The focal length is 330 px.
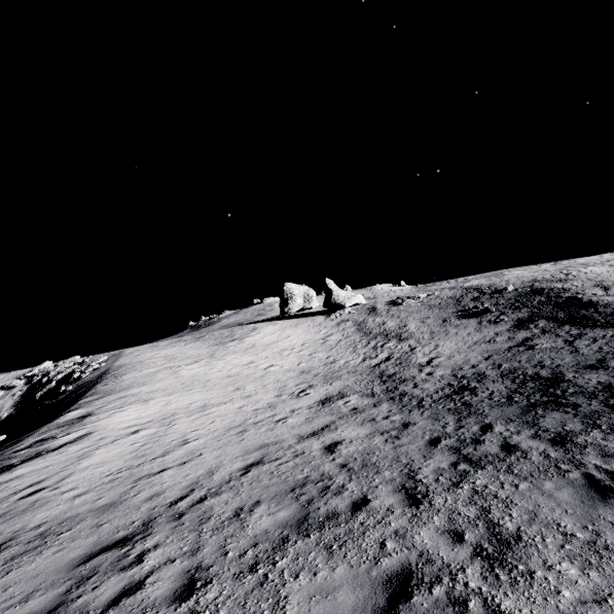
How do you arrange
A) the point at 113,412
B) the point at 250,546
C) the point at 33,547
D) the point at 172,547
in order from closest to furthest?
the point at 250,546, the point at 172,547, the point at 33,547, the point at 113,412

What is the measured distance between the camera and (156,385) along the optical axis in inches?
1092

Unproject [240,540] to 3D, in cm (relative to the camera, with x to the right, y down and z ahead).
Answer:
(-122, 428, 592)

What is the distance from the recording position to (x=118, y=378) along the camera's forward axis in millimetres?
31959

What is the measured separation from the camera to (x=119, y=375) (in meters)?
33.2

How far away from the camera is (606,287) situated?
99.3 feet

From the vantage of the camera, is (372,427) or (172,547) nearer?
(172,547)

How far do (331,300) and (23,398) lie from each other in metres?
46.0

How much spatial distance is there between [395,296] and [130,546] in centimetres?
5446

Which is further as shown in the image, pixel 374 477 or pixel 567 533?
pixel 374 477

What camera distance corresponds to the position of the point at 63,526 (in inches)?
312

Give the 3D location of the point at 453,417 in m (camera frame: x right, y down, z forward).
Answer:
(5.15, 3.91, 11.43)

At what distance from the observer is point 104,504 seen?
885 centimetres

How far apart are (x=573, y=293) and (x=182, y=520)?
3787 centimetres

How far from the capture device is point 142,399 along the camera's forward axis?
23.5m

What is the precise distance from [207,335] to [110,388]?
25579 mm

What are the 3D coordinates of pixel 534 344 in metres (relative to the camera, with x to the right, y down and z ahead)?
(14.86, 2.49, 21.23)

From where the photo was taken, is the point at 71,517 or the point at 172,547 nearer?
the point at 172,547

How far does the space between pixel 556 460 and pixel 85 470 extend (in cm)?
1427

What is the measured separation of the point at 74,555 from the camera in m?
6.47

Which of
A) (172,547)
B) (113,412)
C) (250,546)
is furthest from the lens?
(113,412)

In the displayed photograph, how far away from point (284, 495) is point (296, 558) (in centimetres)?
244

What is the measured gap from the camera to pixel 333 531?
5.66 meters
